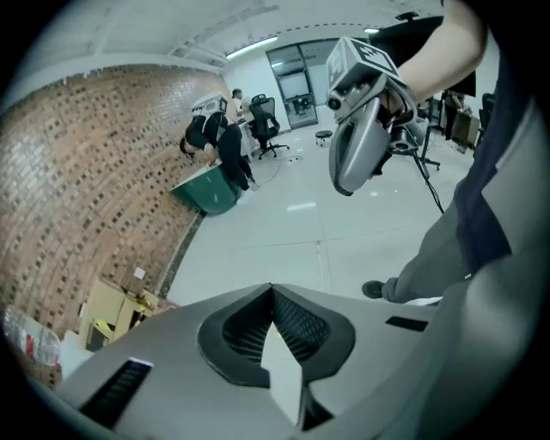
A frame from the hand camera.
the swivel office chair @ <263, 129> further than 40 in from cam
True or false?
true
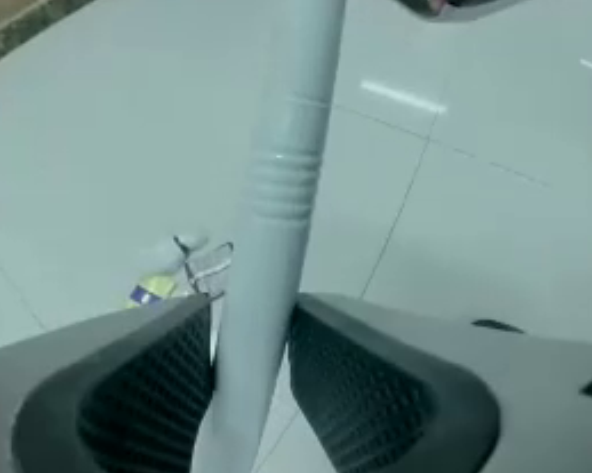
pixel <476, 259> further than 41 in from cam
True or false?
false
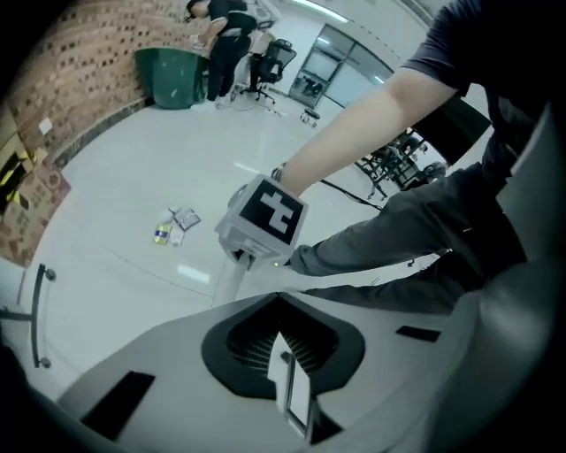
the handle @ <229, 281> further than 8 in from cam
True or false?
true
